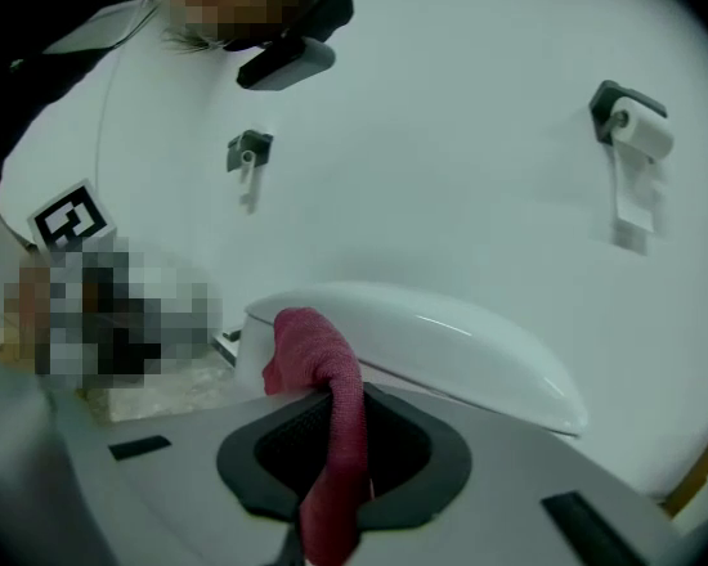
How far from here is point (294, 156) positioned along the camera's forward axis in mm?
562

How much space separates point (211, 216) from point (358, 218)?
0.946 m

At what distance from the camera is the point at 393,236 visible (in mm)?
432

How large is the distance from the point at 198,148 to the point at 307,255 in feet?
4.813

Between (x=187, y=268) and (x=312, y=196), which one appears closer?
(x=312, y=196)

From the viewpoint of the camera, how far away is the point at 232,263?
32.07 inches

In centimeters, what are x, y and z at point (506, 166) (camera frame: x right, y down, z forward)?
(30.1, -23.0, 29.5)

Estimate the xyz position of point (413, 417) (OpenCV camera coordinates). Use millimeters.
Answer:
(23, 52, 64)

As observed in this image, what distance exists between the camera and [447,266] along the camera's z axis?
1.240ft

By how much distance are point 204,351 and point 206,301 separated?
1.043ft

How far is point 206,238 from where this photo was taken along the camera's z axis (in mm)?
970

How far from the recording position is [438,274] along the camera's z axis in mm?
388

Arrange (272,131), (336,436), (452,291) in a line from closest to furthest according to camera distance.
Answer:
(336,436), (452,291), (272,131)

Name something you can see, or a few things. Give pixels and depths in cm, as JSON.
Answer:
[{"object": "pink cloth", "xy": [348, 432], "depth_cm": 8.0}]

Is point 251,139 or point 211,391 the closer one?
point 251,139

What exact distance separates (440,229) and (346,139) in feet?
1.164

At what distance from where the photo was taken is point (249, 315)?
0.218 metres

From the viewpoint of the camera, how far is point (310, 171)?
0.534 metres
